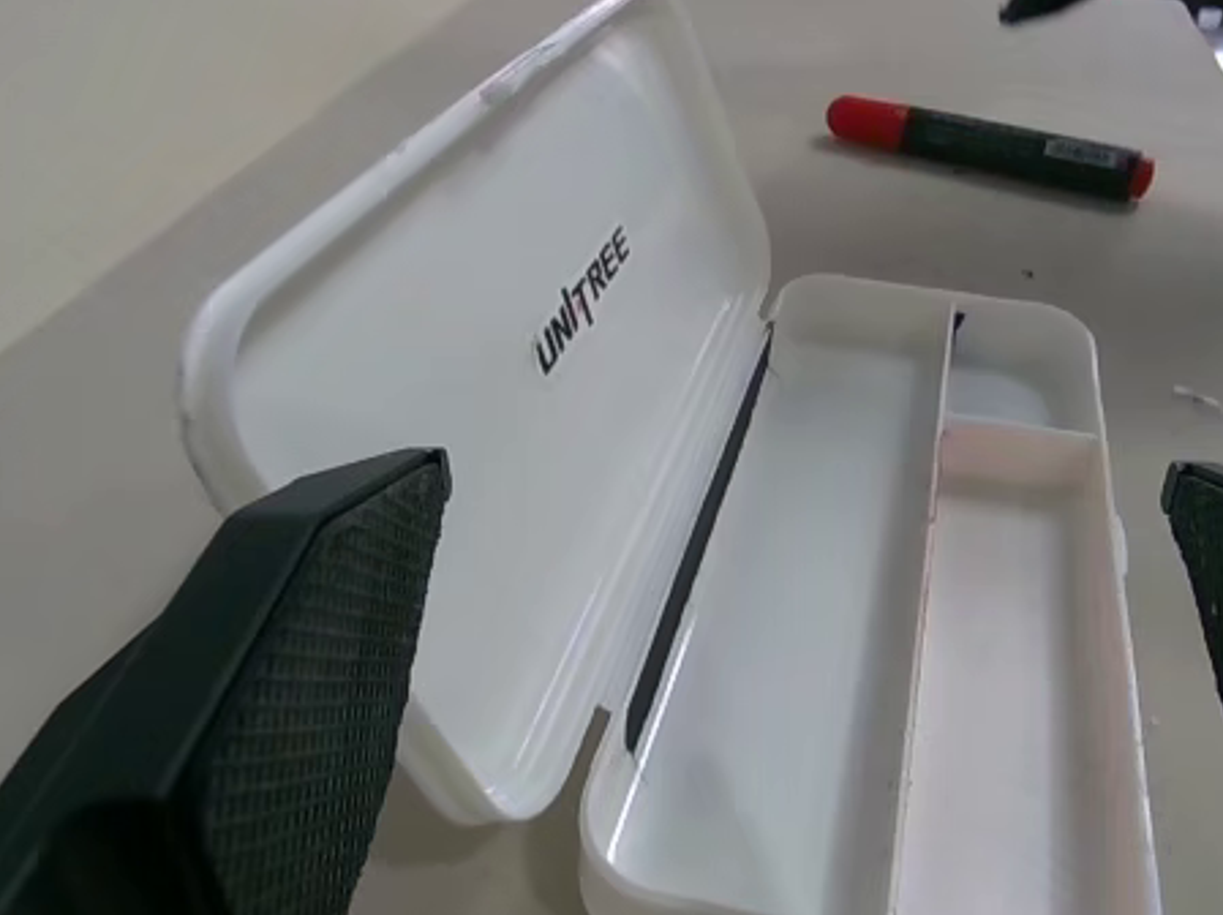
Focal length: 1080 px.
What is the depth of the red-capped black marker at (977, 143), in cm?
44.6
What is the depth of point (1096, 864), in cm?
19.5
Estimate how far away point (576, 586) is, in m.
0.212
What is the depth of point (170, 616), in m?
0.066
